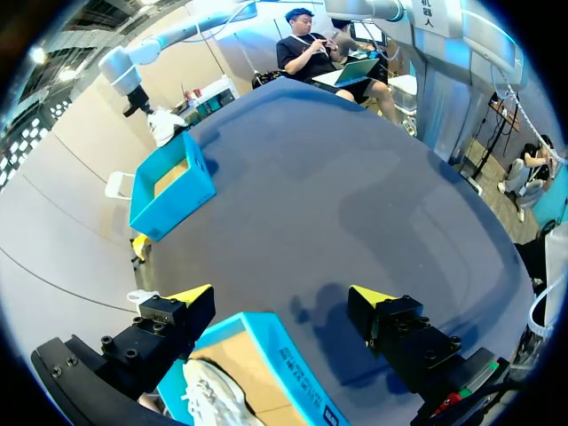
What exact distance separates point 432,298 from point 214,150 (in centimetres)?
88.3

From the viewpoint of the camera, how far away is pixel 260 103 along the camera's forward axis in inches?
32.47

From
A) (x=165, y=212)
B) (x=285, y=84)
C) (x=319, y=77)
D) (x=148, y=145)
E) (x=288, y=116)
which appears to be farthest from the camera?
(x=148, y=145)

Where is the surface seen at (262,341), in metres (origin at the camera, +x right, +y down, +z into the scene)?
(-0.030, 0.184, 0.234)

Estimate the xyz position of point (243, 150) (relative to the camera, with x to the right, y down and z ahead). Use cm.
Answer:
(-14.3, -24.8, 65.7)

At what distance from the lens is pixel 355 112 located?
0.594m

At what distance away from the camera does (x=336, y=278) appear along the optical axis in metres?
0.366

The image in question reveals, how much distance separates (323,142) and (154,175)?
770mm

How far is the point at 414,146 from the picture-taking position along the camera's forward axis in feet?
1.481

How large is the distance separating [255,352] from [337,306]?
0.206 meters

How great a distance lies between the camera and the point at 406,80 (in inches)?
44.37

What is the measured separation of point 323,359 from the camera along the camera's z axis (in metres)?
0.291

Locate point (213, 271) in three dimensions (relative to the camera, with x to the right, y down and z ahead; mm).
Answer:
(-182, 143, 460)

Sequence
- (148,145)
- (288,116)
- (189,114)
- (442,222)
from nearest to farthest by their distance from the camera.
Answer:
(442,222), (288,116), (189,114), (148,145)

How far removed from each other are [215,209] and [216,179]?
12.8 cm

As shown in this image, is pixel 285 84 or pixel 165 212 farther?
pixel 285 84

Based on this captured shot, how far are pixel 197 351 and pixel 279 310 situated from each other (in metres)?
0.253

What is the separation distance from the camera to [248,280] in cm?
42.2

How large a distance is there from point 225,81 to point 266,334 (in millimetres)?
2051

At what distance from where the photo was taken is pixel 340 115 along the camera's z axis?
23.80 inches

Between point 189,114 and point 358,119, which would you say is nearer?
point 358,119

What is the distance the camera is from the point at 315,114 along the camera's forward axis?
25.34 inches
